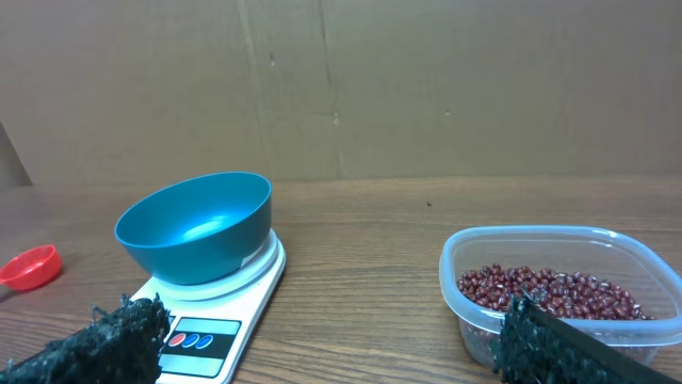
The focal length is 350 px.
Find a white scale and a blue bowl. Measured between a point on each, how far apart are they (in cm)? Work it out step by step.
White scale: at (216, 308), depth ~ 34.1 cm
Blue bowl: at (209, 201), depth ~ 45.6 cm
Gap in the image plane ~ 11.4 cm
Depth gap = 45.6 - 34.1 = 11.5 cm
Distance = sqrt(gap in the image plane**2 + depth gap**2) = sqrt(11.4**2 + 11.5**2) = 16.2 cm
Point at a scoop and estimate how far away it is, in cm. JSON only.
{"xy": [29, 271], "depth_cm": 44.4}
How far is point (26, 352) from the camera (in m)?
0.353
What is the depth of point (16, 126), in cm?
79.6
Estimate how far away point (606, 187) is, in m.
0.503
